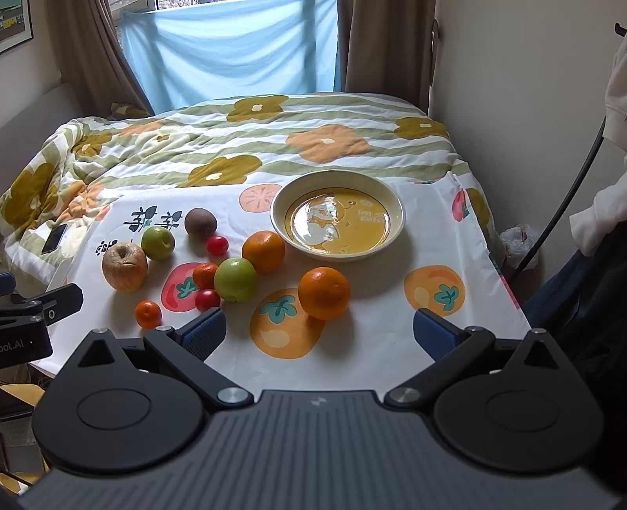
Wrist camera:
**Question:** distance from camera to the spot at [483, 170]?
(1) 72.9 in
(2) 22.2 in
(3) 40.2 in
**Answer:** 3

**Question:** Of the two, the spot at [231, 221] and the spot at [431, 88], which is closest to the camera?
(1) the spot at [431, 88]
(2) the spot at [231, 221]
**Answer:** 2

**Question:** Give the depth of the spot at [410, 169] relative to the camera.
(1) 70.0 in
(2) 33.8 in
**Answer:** 2

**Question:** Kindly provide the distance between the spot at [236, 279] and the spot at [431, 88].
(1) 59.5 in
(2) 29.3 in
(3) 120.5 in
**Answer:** 1

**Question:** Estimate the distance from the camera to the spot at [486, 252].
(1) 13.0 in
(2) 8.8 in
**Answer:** 1

